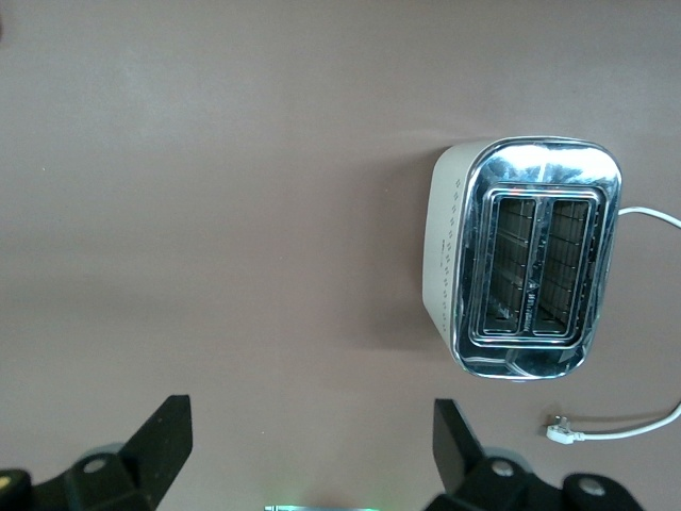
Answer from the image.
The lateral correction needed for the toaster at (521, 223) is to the right.
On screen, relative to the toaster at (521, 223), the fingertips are lower.
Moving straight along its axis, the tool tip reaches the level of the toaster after 25.1 cm.
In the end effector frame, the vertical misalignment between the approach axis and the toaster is 6.5 cm up.
